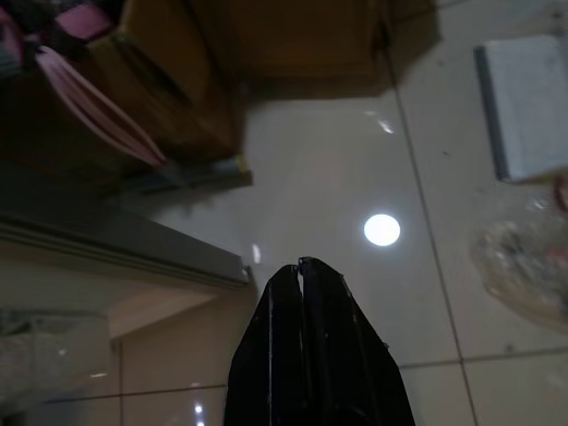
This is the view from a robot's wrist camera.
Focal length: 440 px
**Question:** Tell me the distance from the camera to the spot at pixel [134, 250]. In centimeters, please. Tell me briefly.
**Answer:** About 42.1 cm from the camera.

**Question:** Please report the distance between the lens and the spot at pixel [150, 364]. In centimeters, please. Tell me briefly.
**Answer:** Estimated at 77.2 cm.

**Question:** The spot at pixel [499, 222] and the spot at pixel [277, 88]: which of them is farther from the lens? Tell me briefly.
**Answer:** the spot at pixel [277, 88]

**Question:** In this picture, how far from the camera is the spot at pixel [388, 104], in centimeters? Tell me briefly.
**Answer:** I'd say 78.8 cm.

